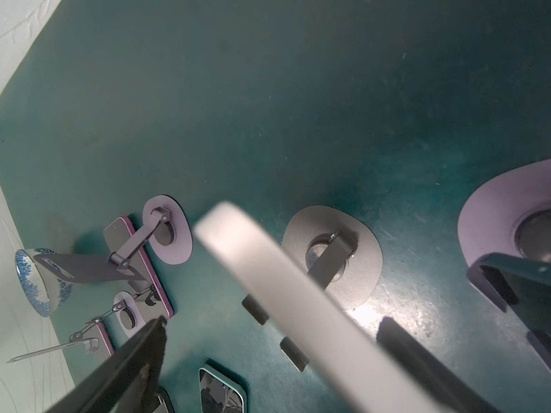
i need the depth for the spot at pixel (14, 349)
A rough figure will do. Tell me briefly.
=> Somewhere near 526 millimetres.
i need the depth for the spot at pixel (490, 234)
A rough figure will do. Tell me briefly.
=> Somewhere near 148 millimetres.
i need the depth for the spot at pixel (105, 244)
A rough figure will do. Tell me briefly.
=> Somewhere near 374 millimetres.
